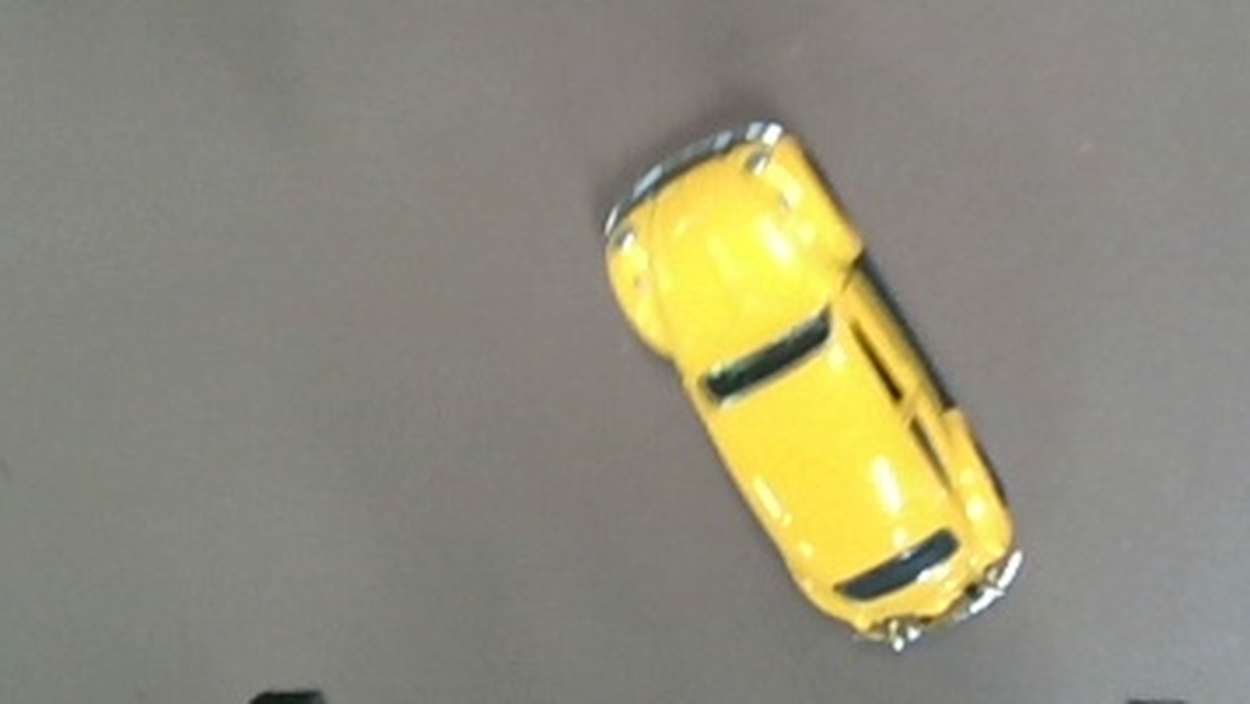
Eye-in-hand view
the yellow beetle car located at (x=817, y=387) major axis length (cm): 10.5
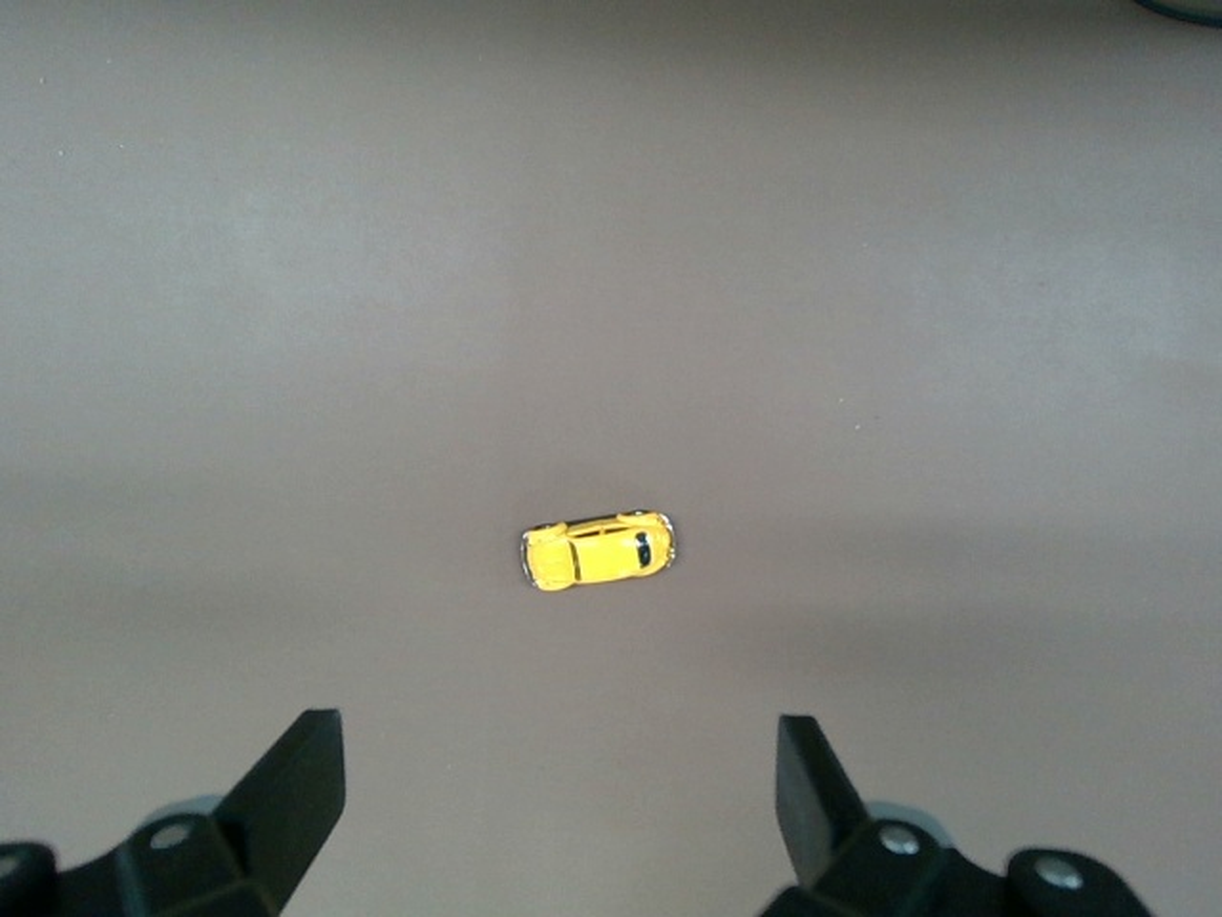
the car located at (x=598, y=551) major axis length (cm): 11.0
